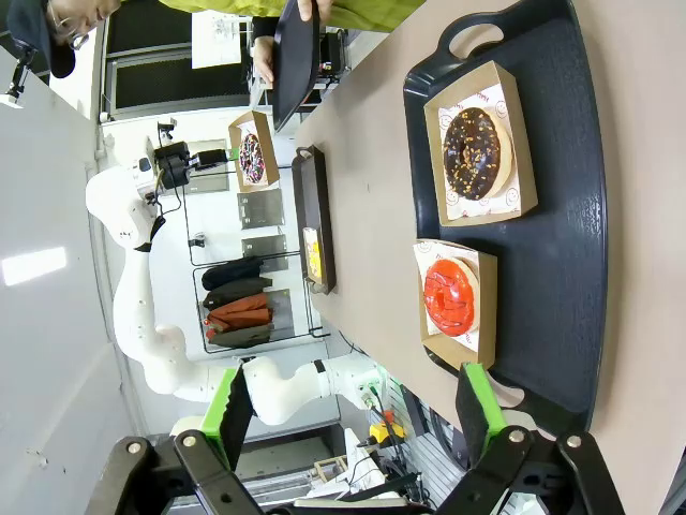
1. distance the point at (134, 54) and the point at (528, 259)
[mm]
5003
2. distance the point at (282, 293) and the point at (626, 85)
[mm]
4595
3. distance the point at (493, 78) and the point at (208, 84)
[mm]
4623
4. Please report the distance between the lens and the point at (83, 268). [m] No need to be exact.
3.25
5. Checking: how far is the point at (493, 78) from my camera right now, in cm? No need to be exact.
32
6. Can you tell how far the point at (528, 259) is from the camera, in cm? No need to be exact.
35
